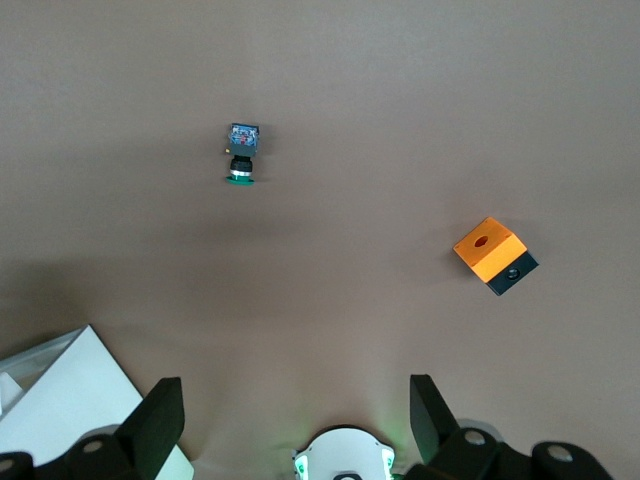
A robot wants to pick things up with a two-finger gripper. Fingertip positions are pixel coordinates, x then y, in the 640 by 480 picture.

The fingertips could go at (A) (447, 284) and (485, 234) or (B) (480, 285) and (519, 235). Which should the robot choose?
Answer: B

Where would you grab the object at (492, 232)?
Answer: [[474, 279], [518, 232]]

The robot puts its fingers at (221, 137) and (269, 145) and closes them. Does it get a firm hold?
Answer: Yes

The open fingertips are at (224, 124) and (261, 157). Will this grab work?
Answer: Yes

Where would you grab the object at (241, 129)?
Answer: [[220, 149], [264, 155]]

